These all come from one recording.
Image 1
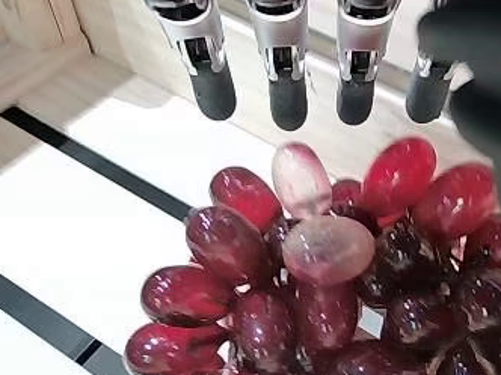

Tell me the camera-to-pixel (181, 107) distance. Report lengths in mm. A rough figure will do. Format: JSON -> {"result_mm": 328}
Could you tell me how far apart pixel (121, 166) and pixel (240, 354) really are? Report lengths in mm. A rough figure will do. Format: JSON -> {"result_mm": 172}
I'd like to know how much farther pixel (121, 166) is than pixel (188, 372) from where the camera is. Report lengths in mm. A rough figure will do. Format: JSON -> {"result_mm": 135}
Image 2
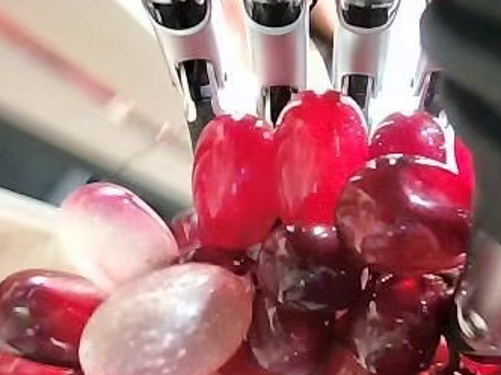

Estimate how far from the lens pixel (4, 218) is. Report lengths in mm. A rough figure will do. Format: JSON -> {"result_mm": 400}
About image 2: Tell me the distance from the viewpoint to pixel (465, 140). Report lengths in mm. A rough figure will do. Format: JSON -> {"result_mm": 63}
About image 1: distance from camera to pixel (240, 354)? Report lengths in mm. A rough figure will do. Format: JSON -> {"result_mm": 150}
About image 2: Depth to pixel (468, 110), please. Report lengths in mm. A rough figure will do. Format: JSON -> {"result_mm": 61}
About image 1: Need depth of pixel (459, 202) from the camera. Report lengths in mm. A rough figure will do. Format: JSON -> {"result_mm": 150}
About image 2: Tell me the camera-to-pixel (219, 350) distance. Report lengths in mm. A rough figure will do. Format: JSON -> {"result_mm": 102}
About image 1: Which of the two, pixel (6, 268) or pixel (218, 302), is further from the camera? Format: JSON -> {"result": "pixel (6, 268)"}
